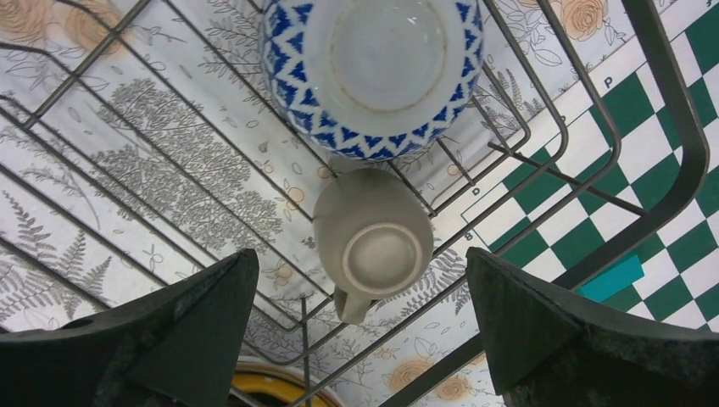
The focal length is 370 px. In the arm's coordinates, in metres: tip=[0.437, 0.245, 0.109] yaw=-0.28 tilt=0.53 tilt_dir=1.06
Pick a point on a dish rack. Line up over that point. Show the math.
Dish rack: pixel (645, 21)
Going straight down, the gripper lands at: (353, 223)
Offset right in the picture ~ 0.095 m
Offset up in the picture ~ 0.085 m
Picture right, in the arm's axes = (cos(yaw), sin(yaw)) = (cos(-0.28), sin(-0.28)) = (0.961, -0.276)
Picture up, in the arm's axes = (-sin(yaw), cos(yaw)) = (0.276, 0.961)
Move = offset right * picture right + offset up * picture up = 0.095 * (0.961, -0.276) + 0.085 * (0.276, 0.961) = (0.115, 0.055) m
New position = tip + move = (0.437, 0.245) + (0.115, 0.055) = (0.552, 0.300) m
Distance to move = sqrt(0.115**2 + 0.055**2) = 0.127 m
Lined up already (within 0.02 m)? 0.127 >= 0.02, so no
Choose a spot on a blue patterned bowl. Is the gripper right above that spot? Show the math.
Blue patterned bowl: pixel (370, 63)
Going straight down, the gripper lands at: (353, 223)
Offset right in the picture ~ 0.007 m
Offset up in the picture ~ 0.072 m
Picture right, in the arm's axes = (cos(yaw), sin(yaw)) = (cos(-0.28), sin(-0.28)) = (0.961, -0.276)
Picture up, in the arm's axes = (-sin(yaw), cos(yaw)) = (0.276, 0.961)
Move = offset right * picture right + offset up * picture up = 0.007 * (0.961, -0.276) + 0.072 * (0.276, 0.961) = (0.027, 0.067) m
New position = tip + move = (0.437, 0.245) + (0.027, 0.067) = (0.464, 0.312) m
Distance to move = sqrt(0.027**2 + 0.067**2) = 0.072 m
Lined up (within 0.02 m)? 0.072 >= 0.02, so no
